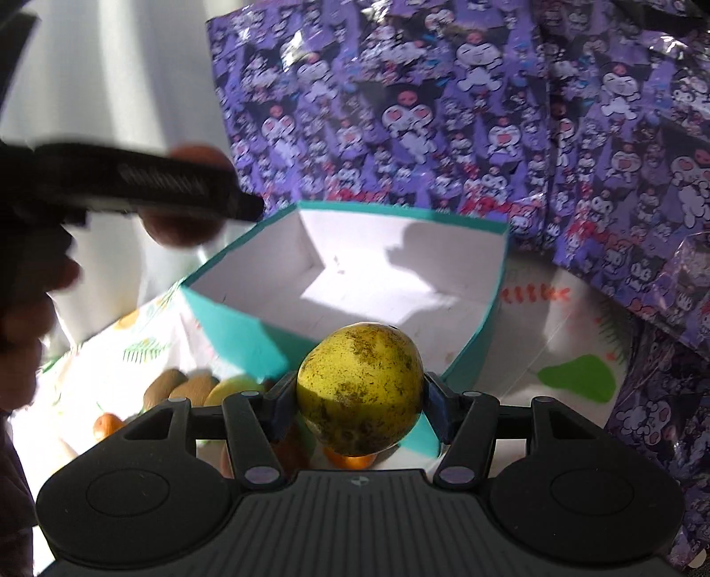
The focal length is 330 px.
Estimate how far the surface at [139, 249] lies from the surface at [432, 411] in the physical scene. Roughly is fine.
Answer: 557 millimetres
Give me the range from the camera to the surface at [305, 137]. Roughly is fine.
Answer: 442 millimetres
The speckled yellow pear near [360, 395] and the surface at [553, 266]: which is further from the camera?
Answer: The surface at [553, 266]
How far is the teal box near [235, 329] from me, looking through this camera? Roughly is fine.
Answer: 277 millimetres
